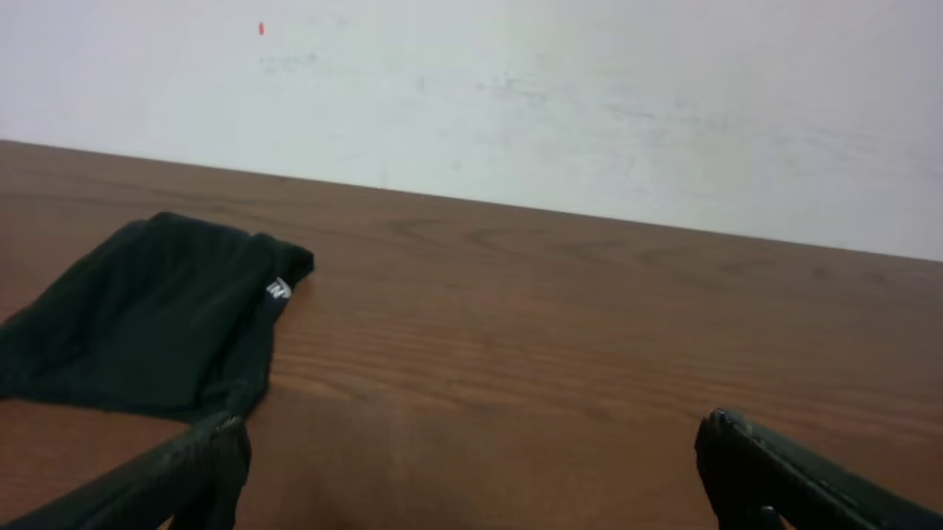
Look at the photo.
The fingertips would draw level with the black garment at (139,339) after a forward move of 6.9 inches.
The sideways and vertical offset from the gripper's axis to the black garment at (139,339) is 8.3 inches to the left and 3.9 inches down.
